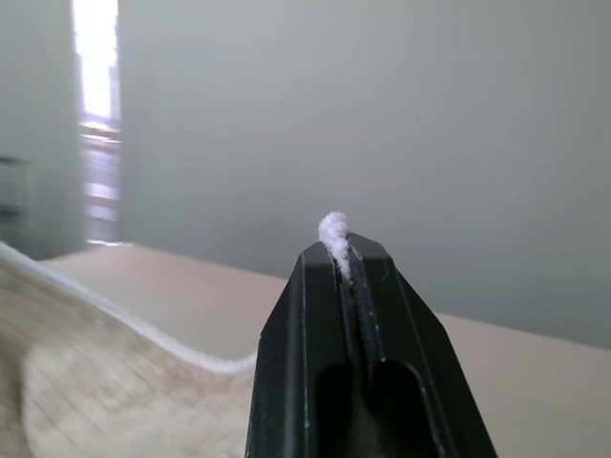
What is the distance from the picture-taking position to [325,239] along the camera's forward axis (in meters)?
0.091

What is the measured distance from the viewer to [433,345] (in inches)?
2.51

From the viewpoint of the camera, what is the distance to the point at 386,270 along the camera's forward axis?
0.074 meters

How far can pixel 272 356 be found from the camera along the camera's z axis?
0.064 m

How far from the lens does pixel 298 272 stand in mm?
76

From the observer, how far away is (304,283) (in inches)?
2.79

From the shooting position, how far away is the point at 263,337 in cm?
7.0
